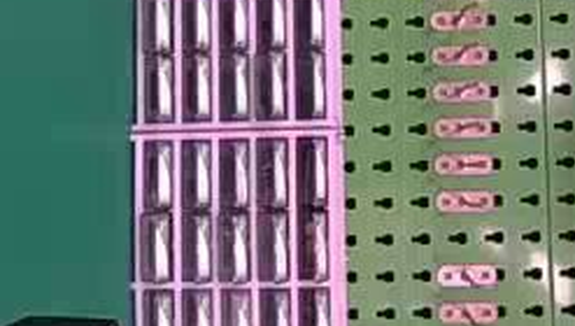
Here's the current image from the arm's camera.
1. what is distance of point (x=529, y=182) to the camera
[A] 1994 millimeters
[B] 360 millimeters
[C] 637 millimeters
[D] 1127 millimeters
C
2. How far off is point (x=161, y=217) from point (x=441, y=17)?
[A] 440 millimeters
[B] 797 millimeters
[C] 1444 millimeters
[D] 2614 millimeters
A
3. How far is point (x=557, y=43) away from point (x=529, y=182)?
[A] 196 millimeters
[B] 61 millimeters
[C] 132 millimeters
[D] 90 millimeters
A
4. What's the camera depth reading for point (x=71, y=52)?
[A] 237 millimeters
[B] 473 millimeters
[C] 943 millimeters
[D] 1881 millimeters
B
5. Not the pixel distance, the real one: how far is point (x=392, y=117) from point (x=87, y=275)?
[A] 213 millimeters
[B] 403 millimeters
B
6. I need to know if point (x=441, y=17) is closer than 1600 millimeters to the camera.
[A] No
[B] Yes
B
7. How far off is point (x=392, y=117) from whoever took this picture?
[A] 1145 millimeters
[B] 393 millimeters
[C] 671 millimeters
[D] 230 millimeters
C
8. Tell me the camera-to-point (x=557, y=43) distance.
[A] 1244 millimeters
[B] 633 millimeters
B
